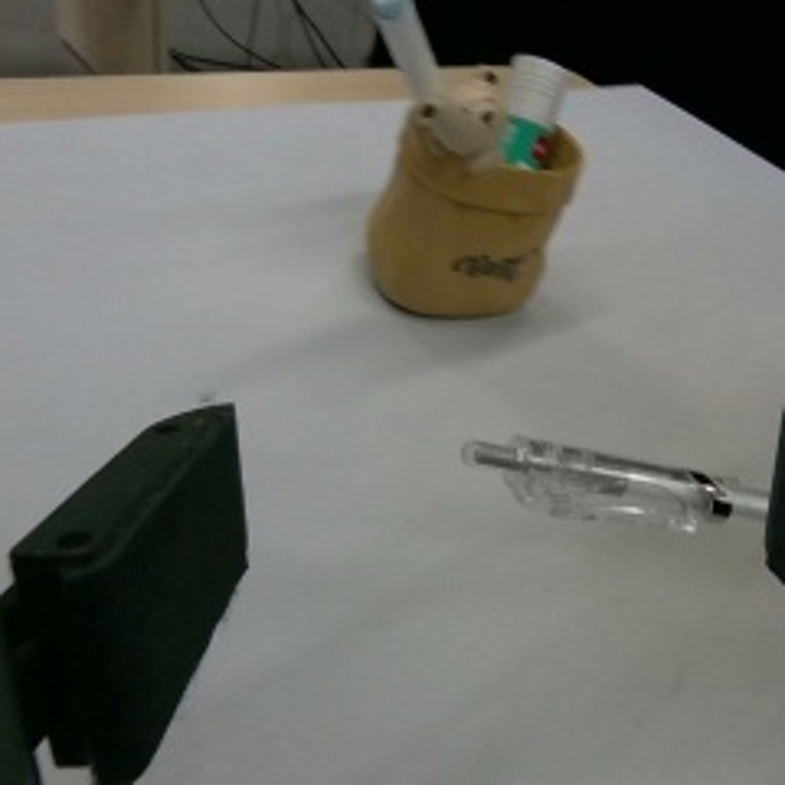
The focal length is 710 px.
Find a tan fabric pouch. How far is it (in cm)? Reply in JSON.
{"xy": [459, 230], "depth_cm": 29.0}
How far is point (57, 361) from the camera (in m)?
0.25
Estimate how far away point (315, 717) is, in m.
0.18
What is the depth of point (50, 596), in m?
0.06
